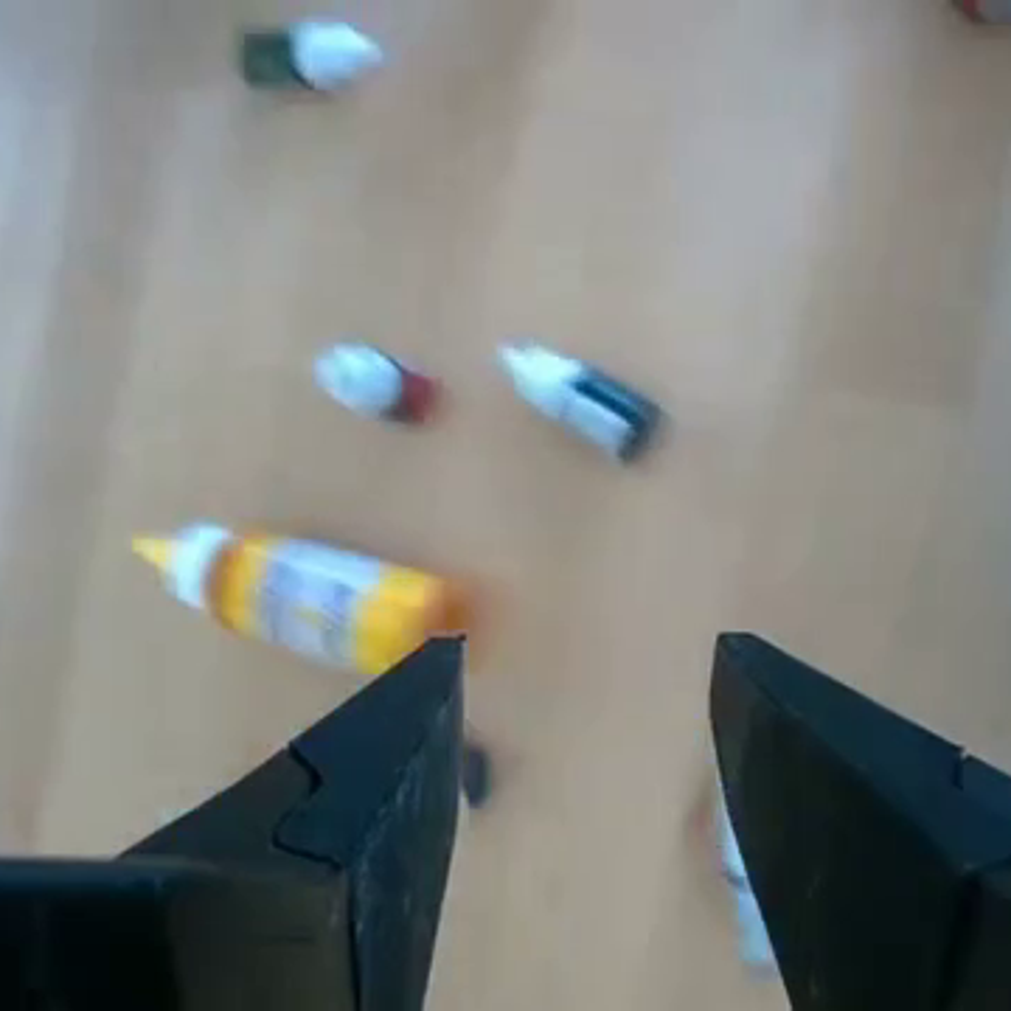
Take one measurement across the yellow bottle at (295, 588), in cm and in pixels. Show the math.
True size: about 3.2 cm
Endpoints: (280, 642), (308, 542)
Size in the image = sqrt((308 - 280)^2 + (642 - 542)^2) = 104 px
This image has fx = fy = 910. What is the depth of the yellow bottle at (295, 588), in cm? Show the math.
Distance from the camera = focal length * true size / size in the image = 910 * 3.2 / 104 = 28.0 cm
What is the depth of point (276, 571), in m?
0.277
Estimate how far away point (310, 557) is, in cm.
27.7
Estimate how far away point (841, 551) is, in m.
0.251
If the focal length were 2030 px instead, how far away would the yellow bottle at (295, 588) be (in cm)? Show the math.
Distance from the camera = focal length * true size / size in the image = 2030 * 3.2 / 104 = 62.5 cm
